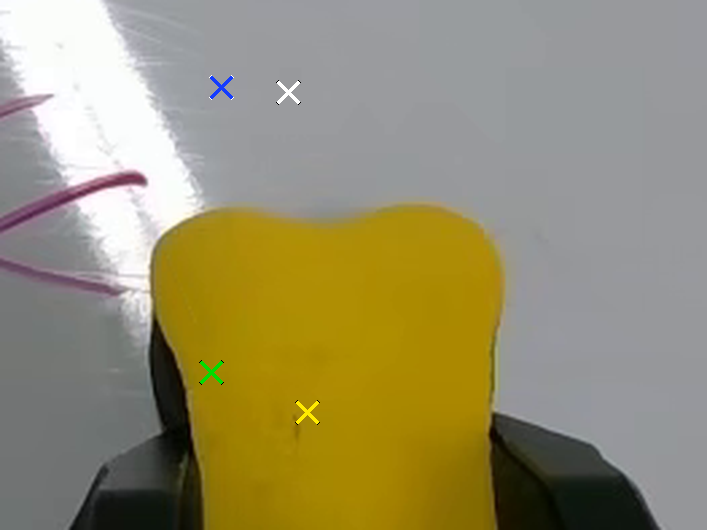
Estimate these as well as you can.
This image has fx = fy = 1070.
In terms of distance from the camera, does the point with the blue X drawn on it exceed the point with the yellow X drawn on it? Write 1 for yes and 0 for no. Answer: 1
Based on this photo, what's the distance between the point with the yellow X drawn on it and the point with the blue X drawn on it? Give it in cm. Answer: Roughly 5.3 cm
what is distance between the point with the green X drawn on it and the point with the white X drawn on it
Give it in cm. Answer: Roughly 5.0 cm
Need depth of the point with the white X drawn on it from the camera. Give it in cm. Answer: Roughly 13.1 cm
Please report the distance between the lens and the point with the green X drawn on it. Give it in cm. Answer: Roughly 9.2 cm
